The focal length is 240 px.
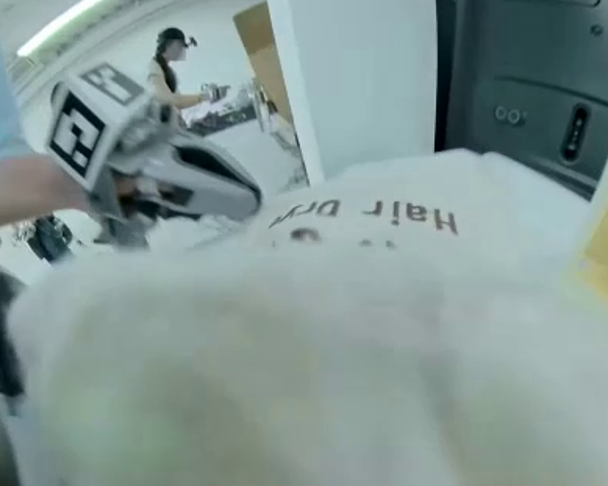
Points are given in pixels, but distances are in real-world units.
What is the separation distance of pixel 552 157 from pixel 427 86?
9.72 inches

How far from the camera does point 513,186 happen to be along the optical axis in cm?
19.9

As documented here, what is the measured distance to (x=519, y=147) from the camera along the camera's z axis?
0.293 m

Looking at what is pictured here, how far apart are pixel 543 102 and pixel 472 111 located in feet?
0.454

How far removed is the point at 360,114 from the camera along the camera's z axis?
384 millimetres

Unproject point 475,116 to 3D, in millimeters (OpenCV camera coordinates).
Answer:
(298, -257, 356)

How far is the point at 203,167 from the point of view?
0.243m

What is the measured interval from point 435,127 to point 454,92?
0.269 ft

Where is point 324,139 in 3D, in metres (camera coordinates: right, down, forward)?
(0.028, -0.173, 0.397)

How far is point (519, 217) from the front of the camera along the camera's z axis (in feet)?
0.542

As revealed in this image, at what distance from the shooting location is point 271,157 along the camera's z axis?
69.8cm

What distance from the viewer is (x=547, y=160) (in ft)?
0.826

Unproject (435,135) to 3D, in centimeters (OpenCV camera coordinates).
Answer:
(25.0, -23.2, 42.6)

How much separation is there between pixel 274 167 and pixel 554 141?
648mm

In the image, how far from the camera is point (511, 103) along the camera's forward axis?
0.279m

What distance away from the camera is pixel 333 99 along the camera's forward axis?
1.196 ft

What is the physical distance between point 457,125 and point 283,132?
0.443 metres
